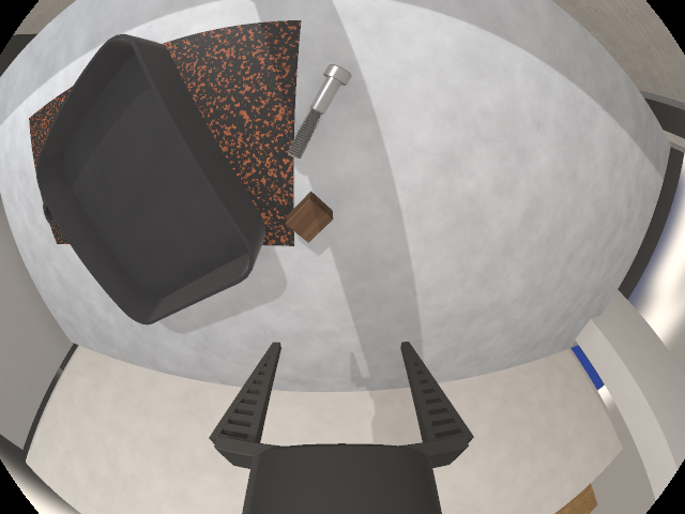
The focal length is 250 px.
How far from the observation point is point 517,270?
1.159ft

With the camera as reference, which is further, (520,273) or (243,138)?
(520,273)

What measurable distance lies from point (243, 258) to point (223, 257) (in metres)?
0.04

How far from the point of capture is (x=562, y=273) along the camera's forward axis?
373mm

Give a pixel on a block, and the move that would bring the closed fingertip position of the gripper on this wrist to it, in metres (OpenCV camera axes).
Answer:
[309,216], offset (-0.033, -0.090, 0.122)

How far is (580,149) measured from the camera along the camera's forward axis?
235 millimetres

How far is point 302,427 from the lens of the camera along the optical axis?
1.533 feet

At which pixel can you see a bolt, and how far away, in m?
(319, 107), 0.199 m

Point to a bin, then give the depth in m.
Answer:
[146, 185], 0.233 m

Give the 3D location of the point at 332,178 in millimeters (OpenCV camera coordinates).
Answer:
(-11, -85, 259)

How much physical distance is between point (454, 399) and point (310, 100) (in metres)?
0.71

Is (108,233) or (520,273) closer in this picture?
(108,233)

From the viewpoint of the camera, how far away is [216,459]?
360 mm

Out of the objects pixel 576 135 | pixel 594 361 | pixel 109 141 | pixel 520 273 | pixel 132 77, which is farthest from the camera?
pixel 594 361

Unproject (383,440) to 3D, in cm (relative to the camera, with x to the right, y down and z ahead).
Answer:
(9.4, 41.8, 45.1)

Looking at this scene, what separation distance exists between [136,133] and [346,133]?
0.831 ft

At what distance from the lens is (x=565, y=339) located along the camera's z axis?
0.55 metres

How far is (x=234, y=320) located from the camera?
1.206 ft

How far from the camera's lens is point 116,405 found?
37.6 cm

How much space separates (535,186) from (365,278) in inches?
11.35
